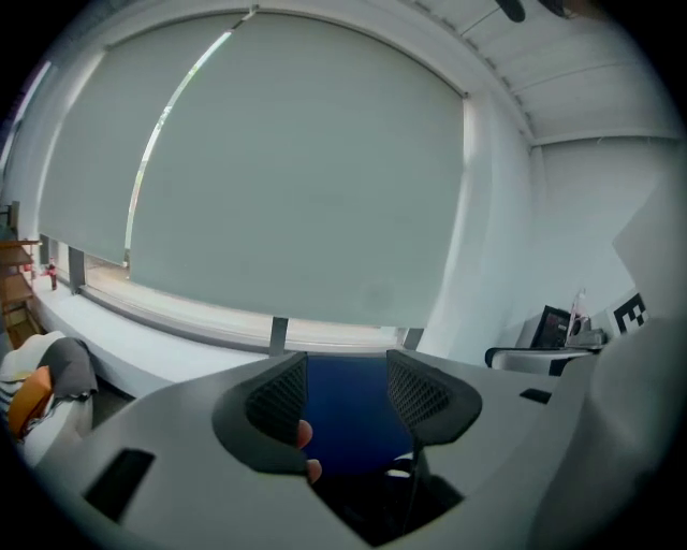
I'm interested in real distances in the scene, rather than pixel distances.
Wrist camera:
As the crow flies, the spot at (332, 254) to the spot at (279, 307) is 31.7 centimetres.
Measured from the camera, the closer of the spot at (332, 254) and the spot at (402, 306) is the spot at (332, 254).
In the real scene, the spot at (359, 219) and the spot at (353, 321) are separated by 47.7 centimetres, point to point.
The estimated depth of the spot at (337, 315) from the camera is 73.6 centimetres.
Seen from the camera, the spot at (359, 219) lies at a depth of 67.5 centimetres.
